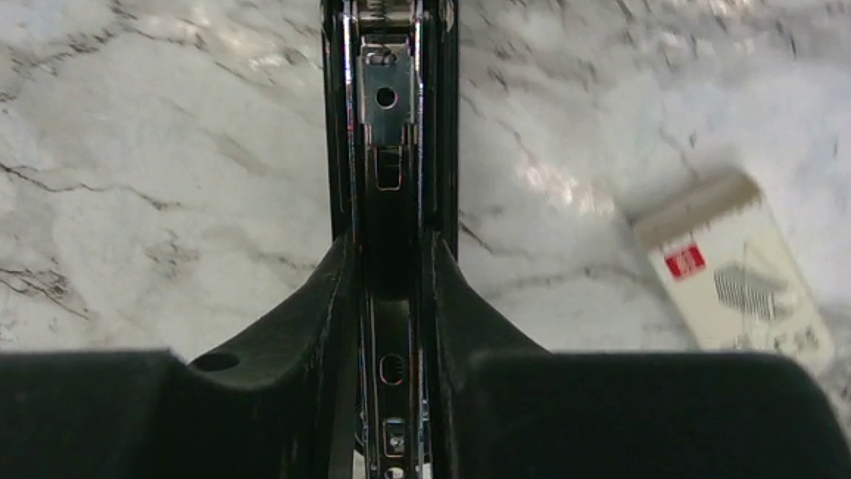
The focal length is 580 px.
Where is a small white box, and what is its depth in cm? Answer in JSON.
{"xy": [723, 261], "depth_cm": 14.2}
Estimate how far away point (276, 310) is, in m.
0.097
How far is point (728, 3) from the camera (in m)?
0.134
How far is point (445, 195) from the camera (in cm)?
13.8
